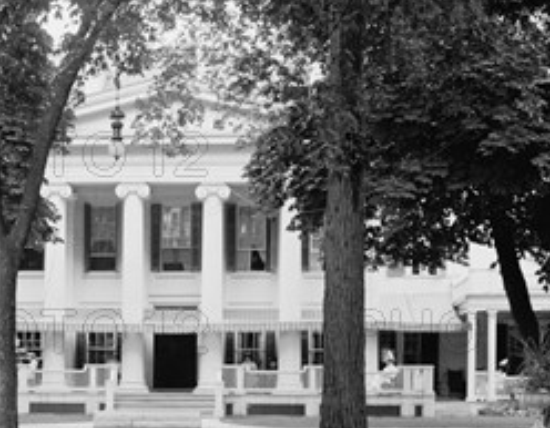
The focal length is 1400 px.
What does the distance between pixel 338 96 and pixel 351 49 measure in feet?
4.26

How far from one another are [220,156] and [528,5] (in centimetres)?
3558

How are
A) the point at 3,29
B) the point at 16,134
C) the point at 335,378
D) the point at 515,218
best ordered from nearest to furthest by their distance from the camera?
the point at 3,29 < the point at 335,378 < the point at 16,134 < the point at 515,218

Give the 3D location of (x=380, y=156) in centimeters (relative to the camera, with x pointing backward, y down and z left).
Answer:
(-2867, -115, -209)

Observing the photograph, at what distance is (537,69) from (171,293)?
26244 millimetres

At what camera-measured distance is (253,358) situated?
173 feet

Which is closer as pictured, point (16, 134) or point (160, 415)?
point (16, 134)

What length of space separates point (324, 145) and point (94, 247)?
110ft

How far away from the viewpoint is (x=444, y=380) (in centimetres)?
5641

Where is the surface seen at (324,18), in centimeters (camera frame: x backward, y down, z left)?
(-1820, -248, -62)

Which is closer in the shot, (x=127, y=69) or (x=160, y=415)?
(x=127, y=69)

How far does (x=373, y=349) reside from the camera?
54719 mm

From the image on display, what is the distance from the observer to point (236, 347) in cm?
5262

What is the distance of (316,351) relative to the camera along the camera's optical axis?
52619mm

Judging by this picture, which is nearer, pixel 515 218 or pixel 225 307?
pixel 515 218

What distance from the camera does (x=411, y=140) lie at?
94.6ft

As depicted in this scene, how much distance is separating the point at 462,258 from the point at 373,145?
12180 millimetres

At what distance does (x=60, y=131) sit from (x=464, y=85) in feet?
27.5

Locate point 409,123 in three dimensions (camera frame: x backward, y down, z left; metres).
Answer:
(-28.53, -1.80, -2.64)

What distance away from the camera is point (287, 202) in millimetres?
35276

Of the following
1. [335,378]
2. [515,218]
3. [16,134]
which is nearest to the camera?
[335,378]

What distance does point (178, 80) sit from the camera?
2747 centimetres

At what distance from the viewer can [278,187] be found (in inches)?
1228
